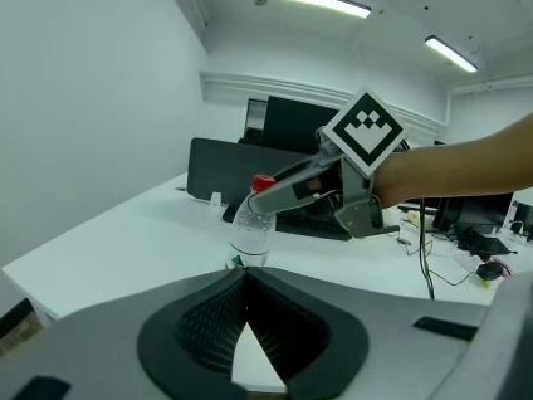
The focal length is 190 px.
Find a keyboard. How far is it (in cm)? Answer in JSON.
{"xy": [289, 222], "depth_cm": 62.8}
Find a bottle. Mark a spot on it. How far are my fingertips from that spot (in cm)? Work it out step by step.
Where the fingertips would meet: at (252, 265), depth ~ 11.0 cm
Bottle: at (253, 232), depth ~ 24.6 cm
Ahead = object depth - fingertip depth = 24.6 - 11.0 = 13.6 cm
Right of the fingertips ~ 1.0 cm
Down from the fingertips ~ 1.8 cm
Total distance = sqrt(ahead**2 + right**2 + down**2) = sqrt(13.6**2 + 1.0**2 + 1.8**2) = 13.8 cm
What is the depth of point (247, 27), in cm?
302.8
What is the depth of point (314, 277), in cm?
39.0
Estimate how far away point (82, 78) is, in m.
0.888
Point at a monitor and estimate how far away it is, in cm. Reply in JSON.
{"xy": [292, 121], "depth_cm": 75.5}
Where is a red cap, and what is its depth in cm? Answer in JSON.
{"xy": [260, 181], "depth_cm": 24.6}
